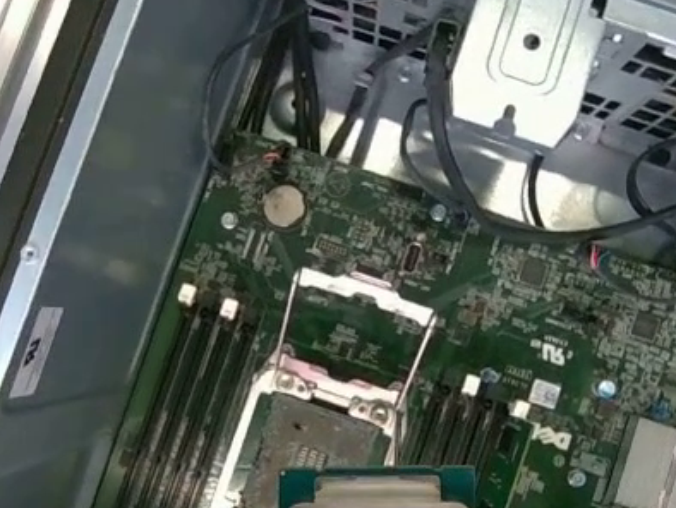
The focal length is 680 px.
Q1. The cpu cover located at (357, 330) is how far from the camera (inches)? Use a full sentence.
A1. The distance from the camera to the cpu cover located at (357, 330) is 13 in.

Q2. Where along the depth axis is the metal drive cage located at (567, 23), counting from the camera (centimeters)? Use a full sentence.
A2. The metal drive cage located at (567, 23) lies at roughly 25 cm from the camera.

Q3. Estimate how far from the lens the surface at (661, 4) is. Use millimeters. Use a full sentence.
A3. The distance between the lens and the surface at (661, 4) is 256 mm.

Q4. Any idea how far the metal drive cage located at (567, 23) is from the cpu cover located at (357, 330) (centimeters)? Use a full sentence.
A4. The cpu cover located at (357, 330) lies at a distance from the metal drive cage located at (567, 23) of about 16 cm.

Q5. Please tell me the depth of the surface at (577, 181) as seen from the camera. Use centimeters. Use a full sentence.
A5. The surface at (577, 181) appears at a camera distance of 34 cm.

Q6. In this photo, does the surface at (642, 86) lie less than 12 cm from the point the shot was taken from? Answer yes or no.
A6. No.

